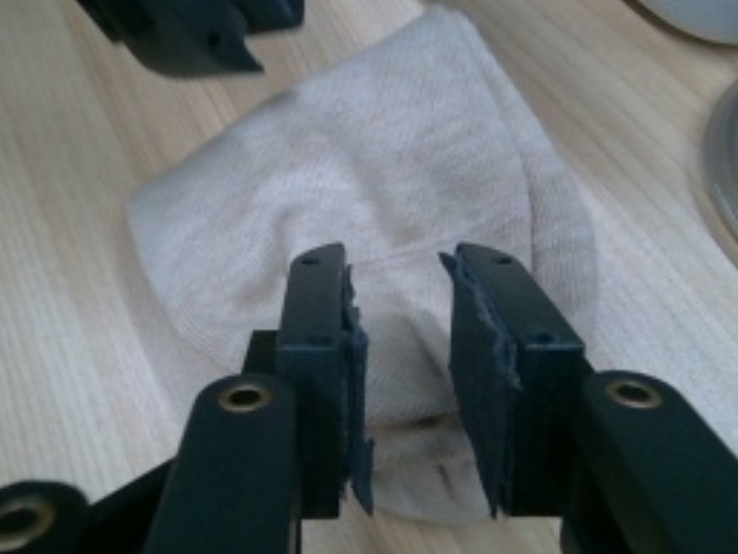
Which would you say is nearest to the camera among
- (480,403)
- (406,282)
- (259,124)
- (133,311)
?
(480,403)

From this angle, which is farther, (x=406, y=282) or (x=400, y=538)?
(x=400, y=538)

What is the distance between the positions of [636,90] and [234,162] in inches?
4.17

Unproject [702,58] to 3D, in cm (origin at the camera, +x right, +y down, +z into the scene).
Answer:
(8.7, -5.8, 16.4)

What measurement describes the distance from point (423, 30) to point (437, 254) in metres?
0.05

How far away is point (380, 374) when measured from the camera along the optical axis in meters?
0.10

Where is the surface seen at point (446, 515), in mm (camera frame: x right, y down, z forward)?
(15, 48, 128)

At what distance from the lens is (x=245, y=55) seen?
4.47 inches

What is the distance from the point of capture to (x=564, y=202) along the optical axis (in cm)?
10.4

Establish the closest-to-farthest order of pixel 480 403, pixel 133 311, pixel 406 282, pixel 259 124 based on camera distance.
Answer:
pixel 480 403, pixel 406 282, pixel 259 124, pixel 133 311

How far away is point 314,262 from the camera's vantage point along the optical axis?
9.1 centimetres

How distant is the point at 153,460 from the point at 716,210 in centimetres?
14.2

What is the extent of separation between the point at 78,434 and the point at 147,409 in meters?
0.02

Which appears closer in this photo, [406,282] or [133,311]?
[406,282]

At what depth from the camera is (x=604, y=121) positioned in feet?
0.53

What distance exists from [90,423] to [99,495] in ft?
0.05

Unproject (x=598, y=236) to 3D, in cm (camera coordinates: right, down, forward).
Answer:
(5.4, -1.0, 15.0)

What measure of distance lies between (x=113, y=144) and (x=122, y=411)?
0.239 feet

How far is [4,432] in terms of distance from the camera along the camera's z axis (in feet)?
0.47

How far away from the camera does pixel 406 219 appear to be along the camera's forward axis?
10.6 cm

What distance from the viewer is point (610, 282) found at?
0.15 metres

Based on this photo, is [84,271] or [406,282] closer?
[406,282]

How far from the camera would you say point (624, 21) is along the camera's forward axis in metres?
0.17
